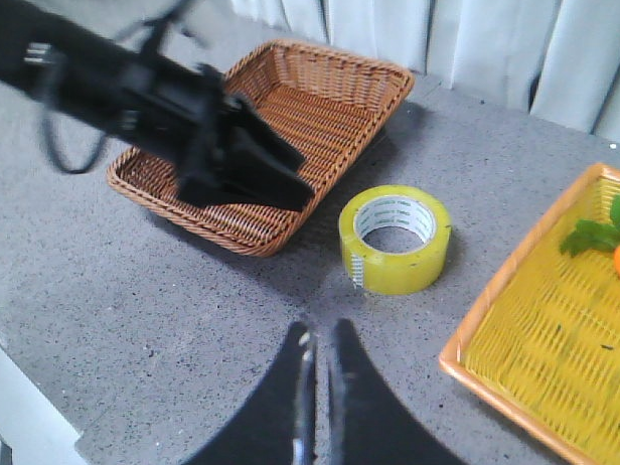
Operator: What's the depth to the tape at (396, 264), in inches? Round it. Spell it out.
Robot: eighteen inches
Operator: Verify: the spot at (3, 290) has smaller depth from the camera than the spot at (358, 101). Return a boolean.
Robot: true
Operator: Calculate the distance from the spot at (302, 345) to the spot at (375, 157). (Unit: inches) Round it. Spell it out.
Robot: twenty-two inches
Operator: What's the 3D distance the tape at (396, 264) to the spot at (3, 290), in inches? Round it. Spell it out.
Robot: seventeen inches
Operator: Could you tell me how far apart the spot at (549, 126) and the spot at (612, 154) really are, in inches? Round it. Spell it out.
Robot: three inches
Operator: Estimate the real-world distance between the spot at (231, 359) and the spot at (358, 101). (Unit: inches) Round it. Spell it out.
Robot: fifteen inches
Operator: the depth at the spot at (549, 126), in inches? Round it. Spell it out.
Robot: twenty-five inches
